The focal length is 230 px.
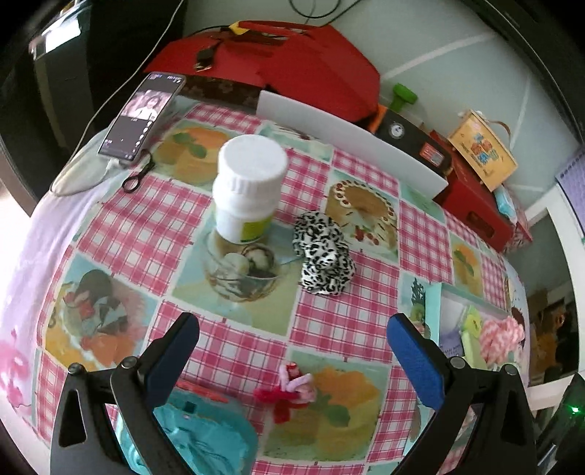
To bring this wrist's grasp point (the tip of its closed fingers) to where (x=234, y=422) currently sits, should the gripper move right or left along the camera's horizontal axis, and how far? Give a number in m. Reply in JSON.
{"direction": "left", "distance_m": 0.030}

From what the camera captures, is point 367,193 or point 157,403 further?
point 367,193

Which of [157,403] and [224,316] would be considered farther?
[224,316]

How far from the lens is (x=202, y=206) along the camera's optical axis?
9.09 inches

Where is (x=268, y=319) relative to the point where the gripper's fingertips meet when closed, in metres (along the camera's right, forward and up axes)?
(-0.020, 0.068, -0.028)

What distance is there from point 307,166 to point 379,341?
239 millimetres

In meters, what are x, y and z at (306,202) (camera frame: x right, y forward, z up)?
(0.019, 0.271, 0.061)

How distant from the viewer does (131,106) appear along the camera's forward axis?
212 mm

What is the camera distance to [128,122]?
0.698ft

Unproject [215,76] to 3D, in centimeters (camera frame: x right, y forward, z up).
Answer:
(-14.5, 31.6, 33.7)

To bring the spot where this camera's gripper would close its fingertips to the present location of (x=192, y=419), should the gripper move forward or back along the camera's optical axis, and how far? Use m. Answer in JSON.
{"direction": "back", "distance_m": 0.048}

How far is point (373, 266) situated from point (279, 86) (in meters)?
0.335

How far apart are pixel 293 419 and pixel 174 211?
9.55 inches

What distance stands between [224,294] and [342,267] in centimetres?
11.7

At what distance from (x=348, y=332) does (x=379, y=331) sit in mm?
40

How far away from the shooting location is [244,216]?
0.171 meters

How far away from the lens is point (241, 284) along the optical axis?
8.19 inches

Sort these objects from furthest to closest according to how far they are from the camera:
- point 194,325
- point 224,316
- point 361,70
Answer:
point 361,70, point 224,316, point 194,325

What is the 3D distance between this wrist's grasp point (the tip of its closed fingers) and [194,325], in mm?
57

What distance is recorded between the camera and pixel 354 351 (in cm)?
20.6

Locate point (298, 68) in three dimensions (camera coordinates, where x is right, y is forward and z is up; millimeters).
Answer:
(12, 281, 305)

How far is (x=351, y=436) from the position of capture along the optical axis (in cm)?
16.3

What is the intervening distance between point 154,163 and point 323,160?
9.21 inches

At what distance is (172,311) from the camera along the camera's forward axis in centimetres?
17.7

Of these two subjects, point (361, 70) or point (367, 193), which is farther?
point (361, 70)

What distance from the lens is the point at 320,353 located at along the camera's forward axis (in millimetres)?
196

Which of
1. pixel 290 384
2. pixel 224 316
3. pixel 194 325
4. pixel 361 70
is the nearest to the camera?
pixel 194 325
